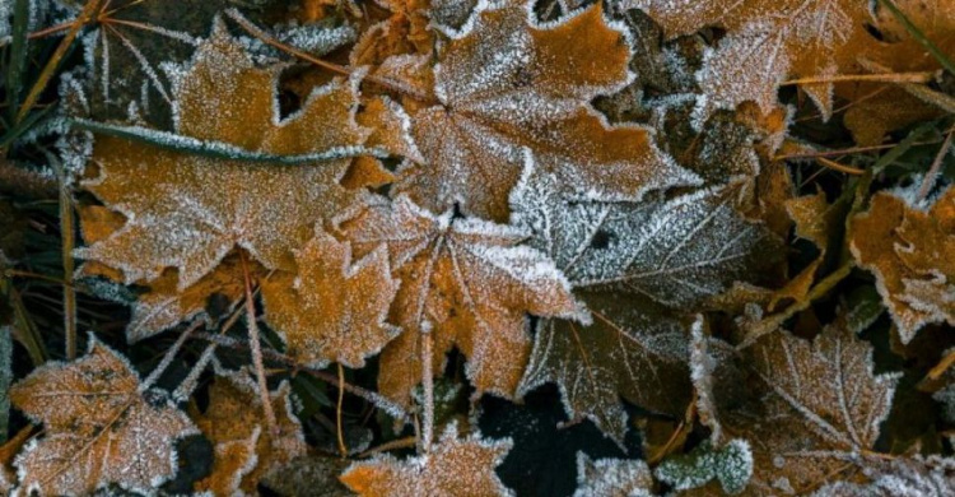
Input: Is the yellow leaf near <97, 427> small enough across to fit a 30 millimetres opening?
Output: no
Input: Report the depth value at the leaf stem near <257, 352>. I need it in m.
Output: 0.485 metres
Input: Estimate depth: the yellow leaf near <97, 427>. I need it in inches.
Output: 18.9 inches
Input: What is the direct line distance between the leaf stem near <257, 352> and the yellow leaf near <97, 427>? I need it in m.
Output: 0.058 metres
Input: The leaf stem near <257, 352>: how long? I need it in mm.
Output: 63 millimetres
